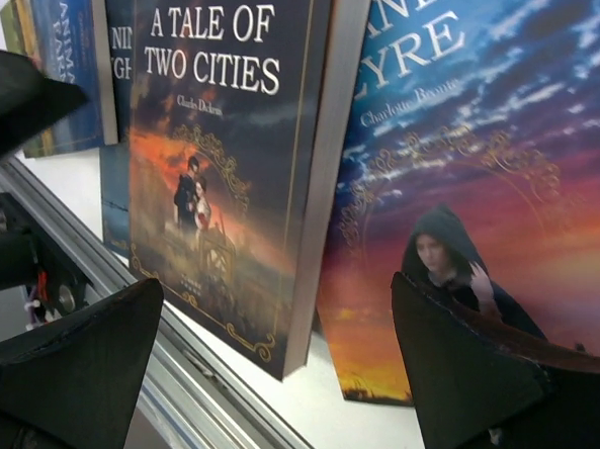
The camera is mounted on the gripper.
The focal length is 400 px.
Which half, bottom or top, does the book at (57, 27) occupy after the frame is given a three-quarter turn clockwise?
=> bottom
Which way must the camera pan, right or left, for the book to arrive at the middle of the frame?
=> left
